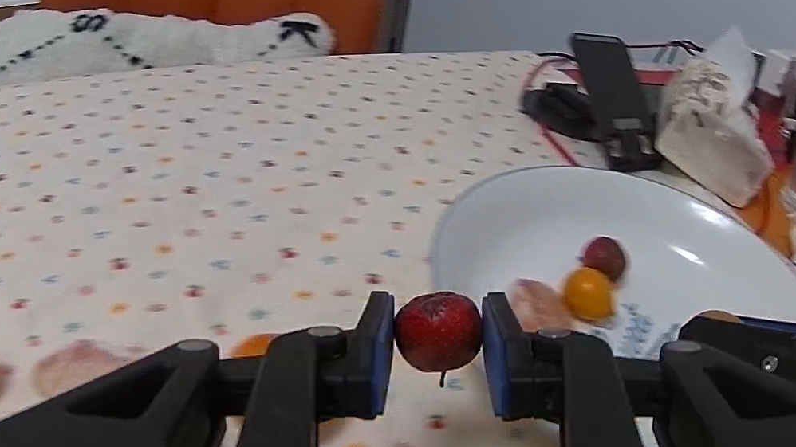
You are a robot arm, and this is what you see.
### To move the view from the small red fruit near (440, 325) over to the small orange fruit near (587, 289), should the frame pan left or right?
right

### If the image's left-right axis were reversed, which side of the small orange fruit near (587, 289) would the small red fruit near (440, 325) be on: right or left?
right

